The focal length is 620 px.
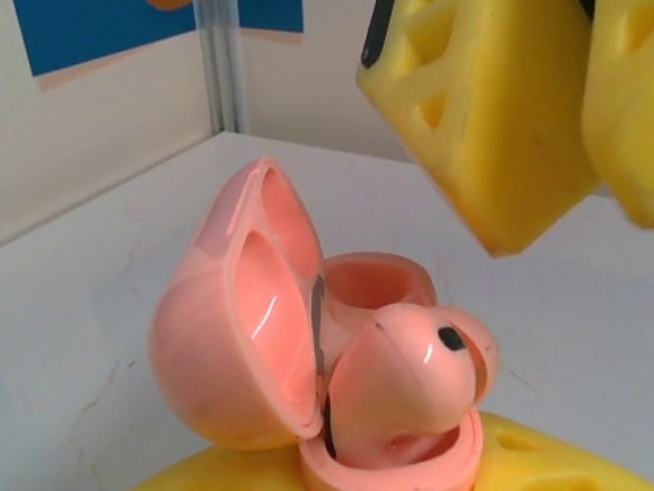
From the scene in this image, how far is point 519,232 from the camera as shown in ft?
0.252

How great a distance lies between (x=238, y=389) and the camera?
7.1 centimetres

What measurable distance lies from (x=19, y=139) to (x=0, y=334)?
0.237 metres

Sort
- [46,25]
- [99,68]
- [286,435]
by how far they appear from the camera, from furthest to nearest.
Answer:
[99,68], [46,25], [286,435]

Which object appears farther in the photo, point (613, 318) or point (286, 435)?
point (613, 318)

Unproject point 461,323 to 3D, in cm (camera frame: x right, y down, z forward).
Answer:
(1.7, 1.0, 7.8)

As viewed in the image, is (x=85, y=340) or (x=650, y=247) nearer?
(x=85, y=340)

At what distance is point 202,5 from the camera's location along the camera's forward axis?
806mm

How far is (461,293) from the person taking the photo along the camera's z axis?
493 mm

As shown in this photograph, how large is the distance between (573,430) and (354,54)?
0.544 meters

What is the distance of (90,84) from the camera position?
68.8 centimetres

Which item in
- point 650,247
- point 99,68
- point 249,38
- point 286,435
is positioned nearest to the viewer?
point 286,435

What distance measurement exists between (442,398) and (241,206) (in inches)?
1.40

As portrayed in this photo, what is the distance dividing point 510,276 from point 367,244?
0.435 ft

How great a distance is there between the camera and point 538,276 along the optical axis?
0.510m

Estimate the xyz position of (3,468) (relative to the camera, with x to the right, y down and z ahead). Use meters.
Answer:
(-0.181, 0.125, 0.369)

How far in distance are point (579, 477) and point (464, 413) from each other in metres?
0.017

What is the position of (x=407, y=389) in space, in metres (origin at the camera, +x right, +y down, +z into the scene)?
(0.009, 0.016, 0.070)

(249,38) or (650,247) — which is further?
(249,38)

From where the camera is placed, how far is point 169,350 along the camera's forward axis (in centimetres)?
7.2

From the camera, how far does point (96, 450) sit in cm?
37.6

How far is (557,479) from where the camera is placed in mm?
75

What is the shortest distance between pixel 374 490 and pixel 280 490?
0.042 ft
